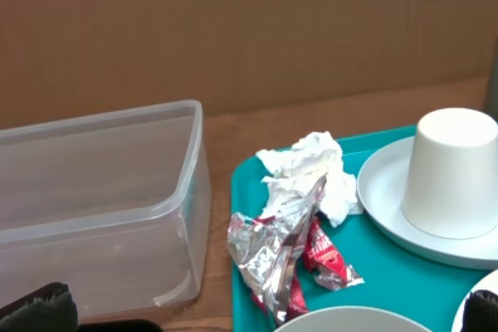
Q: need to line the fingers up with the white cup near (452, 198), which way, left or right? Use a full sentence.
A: Compared with the jaws, the white cup near (452, 198) is off to the right.
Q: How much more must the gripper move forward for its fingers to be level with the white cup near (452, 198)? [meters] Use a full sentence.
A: Along where the gripper points, the separation between its tips and the white cup near (452, 198) is 0.192 meters.
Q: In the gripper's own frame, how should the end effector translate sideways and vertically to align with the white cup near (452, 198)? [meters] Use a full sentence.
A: The alignment correction needed for the white cup near (452, 198) in the tool frame is 0.137 meters right and 0.087 meters down.
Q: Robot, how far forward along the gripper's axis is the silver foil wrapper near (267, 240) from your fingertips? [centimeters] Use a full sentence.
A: The forward distance from the fingertips along the gripper's axis to the silver foil wrapper near (267, 240) is 16.7 centimeters.
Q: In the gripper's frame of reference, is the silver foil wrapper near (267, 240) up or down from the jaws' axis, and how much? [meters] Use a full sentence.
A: The gripper's vertical error to the silver foil wrapper near (267, 240), expressed in its own frame, is 0.107 meters down.
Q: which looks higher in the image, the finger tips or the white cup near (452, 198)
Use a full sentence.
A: In the image, the white cup near (452, 198) appears higher than the finger tips.
